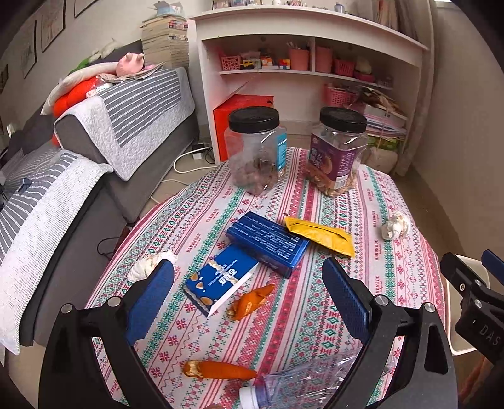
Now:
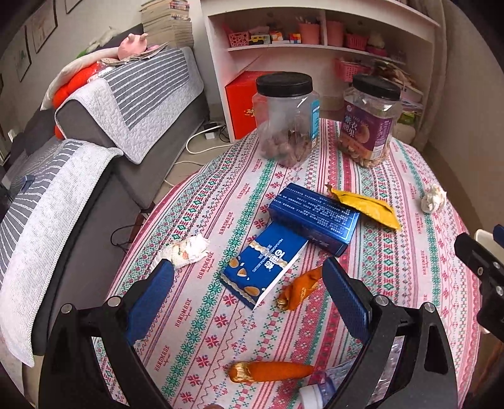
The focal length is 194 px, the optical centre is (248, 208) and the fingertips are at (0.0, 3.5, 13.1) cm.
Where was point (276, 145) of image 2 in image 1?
[246, 174]
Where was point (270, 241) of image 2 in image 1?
[226, 261]
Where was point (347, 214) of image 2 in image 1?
[296, 241]
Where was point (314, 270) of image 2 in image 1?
[262, 288]
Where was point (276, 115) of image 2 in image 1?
[246, 147]
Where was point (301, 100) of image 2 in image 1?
[266, 135]
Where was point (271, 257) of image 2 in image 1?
[224, 274]
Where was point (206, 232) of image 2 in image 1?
[176, 249]
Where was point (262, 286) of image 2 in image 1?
[214, 298]
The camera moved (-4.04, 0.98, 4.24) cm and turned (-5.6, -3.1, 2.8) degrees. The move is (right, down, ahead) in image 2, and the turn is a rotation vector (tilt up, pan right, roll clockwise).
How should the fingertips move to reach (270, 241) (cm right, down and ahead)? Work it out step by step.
Same point in image 1: (226, 261)
Lens distortion: small
Without the rotation = (226, 261) rotated by (5.6, 3.1, -2.8) degrees = (239, 242)
Shift in x = 239 − 270 = -31 px
Pixels from centre = 239 − 248 = -9 px
Depth = (focal length × move right − pixels from centre × move ahead) ÷ shift = (194 × (-4.04) − (-9) × 4.24) ÷ (-31) = (-783.76 − (-38.16)) ÷ (-31) = -745.6 ÷ (-31) = 24.1 cm
Right of the camera = (x − centre x) × depth ÷ focal length = (270 − 248) × 24.1 ÷ 194 = 2.7 cm
Down from the camera = (y − centre y) × depth ÷ focal length = (241 − 208) × 24.1 ÷ 194 = 4.1 cm
Offset = (right, down, depth) − fingertips = (2.7, 4.1, 24.1) − (0.0, 3.5, 13.1) = (2.7, 0.6, 11.0) cm
Is that point where the fingertips would close? no
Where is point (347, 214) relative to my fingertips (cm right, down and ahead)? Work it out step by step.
Same point in image 1: (296, 241)
Lens distortion: too large to triangulate
Depth by eye ≈ 21.9 cm
Right of the camera ≈ 12.3 cm
Down from the camera ≈ 0.8 cm
Offset = (right, down, depth) − fingertips = (12.3, 0.8, 21.9) − (0.0, 3.5, 13.1) = (12.3, -2.7, 8.8) cm
Is that point where the fingertips would close? no
